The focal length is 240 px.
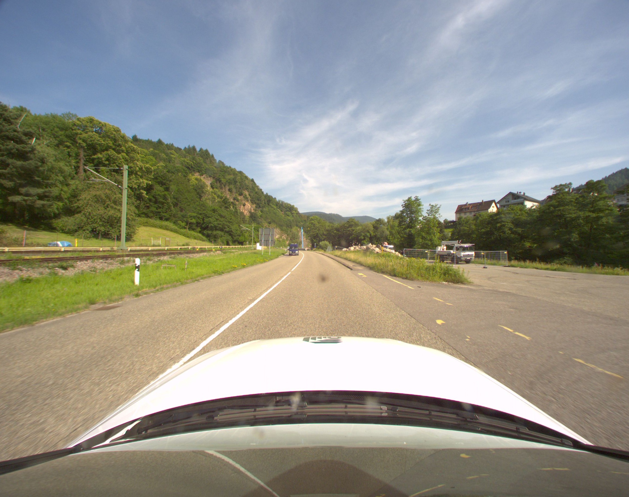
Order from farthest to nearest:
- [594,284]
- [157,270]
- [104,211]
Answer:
[104,211] → [594,284] → [157,270]

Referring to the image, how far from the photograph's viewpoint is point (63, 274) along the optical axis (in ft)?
32.0

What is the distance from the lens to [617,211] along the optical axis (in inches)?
2509

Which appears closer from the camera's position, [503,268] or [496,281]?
[496,281]

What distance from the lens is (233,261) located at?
846 inches

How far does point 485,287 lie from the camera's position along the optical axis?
1080 centimetres

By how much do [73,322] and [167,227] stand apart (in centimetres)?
8018

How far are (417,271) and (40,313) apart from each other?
13.9 m

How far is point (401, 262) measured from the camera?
45.3 ft

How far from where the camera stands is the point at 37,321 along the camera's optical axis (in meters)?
5.14

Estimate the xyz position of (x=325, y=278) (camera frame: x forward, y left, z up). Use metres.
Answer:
(11.81, -0.30, -1.56)

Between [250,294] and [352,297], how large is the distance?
3.55 m

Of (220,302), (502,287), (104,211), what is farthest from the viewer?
(104,211)

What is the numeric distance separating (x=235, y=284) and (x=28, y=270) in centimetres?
790

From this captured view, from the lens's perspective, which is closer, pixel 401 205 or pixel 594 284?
pixel 594 284

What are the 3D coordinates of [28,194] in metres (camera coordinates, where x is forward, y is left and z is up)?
(33.51, 41.35, 7.40)

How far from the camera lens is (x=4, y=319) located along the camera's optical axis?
477 cm

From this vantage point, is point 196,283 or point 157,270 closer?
point 196,283

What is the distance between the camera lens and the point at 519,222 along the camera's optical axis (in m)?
74.9

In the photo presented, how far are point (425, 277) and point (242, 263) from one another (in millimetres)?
15235

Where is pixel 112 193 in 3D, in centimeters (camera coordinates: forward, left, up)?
(4333, 3794, 972)

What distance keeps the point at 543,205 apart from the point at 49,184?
117705 mm

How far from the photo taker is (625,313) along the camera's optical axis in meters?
6.59
